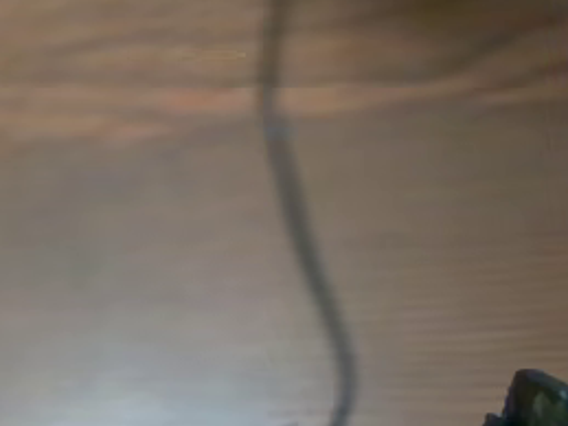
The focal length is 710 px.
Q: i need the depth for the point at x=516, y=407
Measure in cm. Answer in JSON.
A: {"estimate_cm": 10.0}
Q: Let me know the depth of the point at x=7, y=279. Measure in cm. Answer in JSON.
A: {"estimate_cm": 36.5}
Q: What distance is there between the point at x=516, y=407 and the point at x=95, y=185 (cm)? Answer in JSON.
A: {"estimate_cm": 30.2}
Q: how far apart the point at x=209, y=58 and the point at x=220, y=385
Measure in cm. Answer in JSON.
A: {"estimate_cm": 16.9}
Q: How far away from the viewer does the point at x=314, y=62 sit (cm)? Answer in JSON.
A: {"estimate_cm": 37.8}
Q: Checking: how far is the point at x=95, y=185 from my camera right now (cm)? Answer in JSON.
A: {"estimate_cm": 37.1}
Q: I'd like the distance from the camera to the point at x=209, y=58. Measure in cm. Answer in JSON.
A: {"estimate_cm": 37.8}
